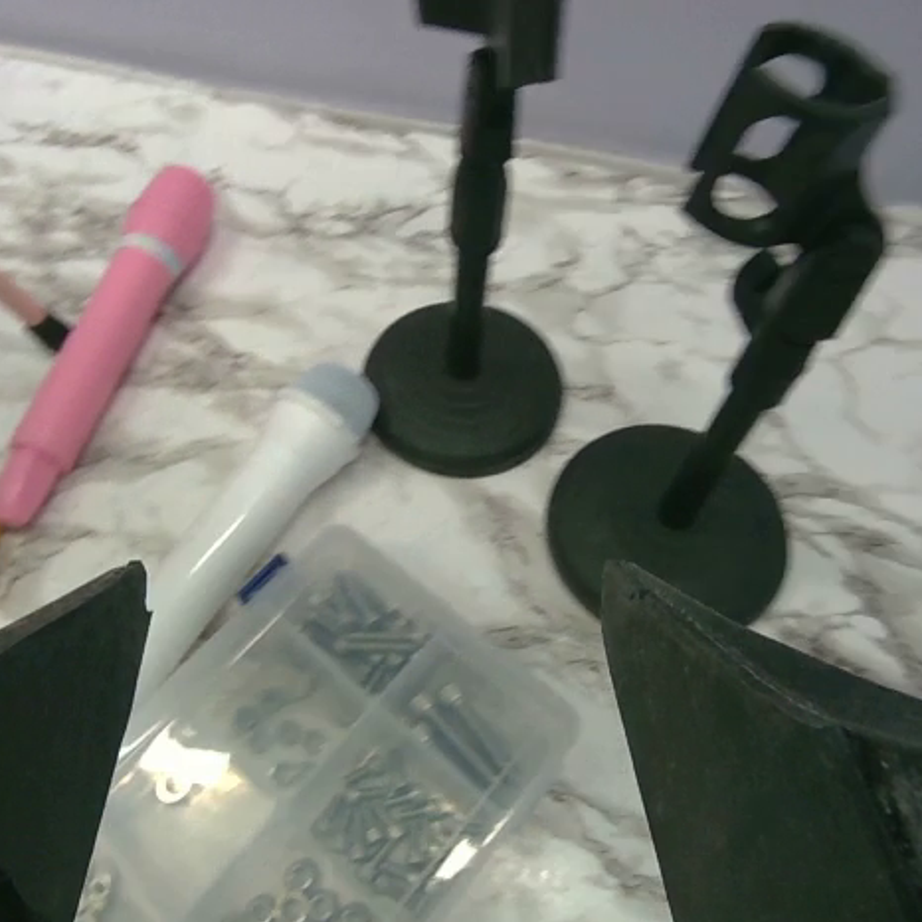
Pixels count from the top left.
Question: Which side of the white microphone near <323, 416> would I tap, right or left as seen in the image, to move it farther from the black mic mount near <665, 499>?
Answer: right

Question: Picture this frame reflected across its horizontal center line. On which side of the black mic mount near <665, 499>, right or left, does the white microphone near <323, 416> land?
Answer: left

